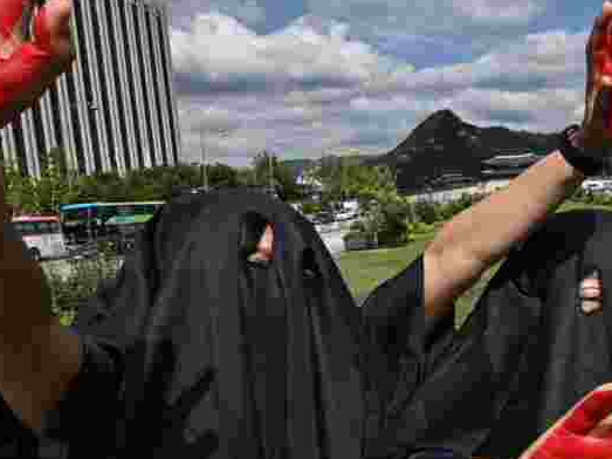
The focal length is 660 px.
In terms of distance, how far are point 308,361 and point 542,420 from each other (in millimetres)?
665

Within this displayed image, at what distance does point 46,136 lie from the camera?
7508 centimetres

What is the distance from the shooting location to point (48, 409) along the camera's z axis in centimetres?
157

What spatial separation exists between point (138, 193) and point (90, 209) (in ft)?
51.0

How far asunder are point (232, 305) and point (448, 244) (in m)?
0.86

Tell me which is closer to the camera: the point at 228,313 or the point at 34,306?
the point at 34,306

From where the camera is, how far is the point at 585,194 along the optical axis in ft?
217

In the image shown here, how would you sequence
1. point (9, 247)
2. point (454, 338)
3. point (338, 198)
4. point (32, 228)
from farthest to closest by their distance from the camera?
point (338, 198) → point (32, 228) → point (454, 338) → point (9, 247)

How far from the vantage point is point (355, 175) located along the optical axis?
5451 centimetres

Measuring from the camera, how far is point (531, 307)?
1.99 m

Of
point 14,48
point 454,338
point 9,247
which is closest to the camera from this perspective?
point 14,48

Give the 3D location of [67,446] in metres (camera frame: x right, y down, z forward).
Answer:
(-0.58, 0.54, 1.73)

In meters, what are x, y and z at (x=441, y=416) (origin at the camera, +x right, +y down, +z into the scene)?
(0.40, 0.55, 1.90)

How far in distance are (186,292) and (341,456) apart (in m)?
0.62

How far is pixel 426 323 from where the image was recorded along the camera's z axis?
7.63 ft

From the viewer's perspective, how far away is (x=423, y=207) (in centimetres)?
4405

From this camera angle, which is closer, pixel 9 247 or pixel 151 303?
pixel 9 247

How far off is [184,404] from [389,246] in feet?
81.6

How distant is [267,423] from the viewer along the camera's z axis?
1.82m

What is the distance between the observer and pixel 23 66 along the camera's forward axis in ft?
3.64

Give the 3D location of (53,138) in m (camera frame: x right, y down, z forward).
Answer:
(-26.81, -9.68, 76.37)

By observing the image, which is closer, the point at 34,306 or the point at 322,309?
the point at 34,306

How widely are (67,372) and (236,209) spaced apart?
697mm
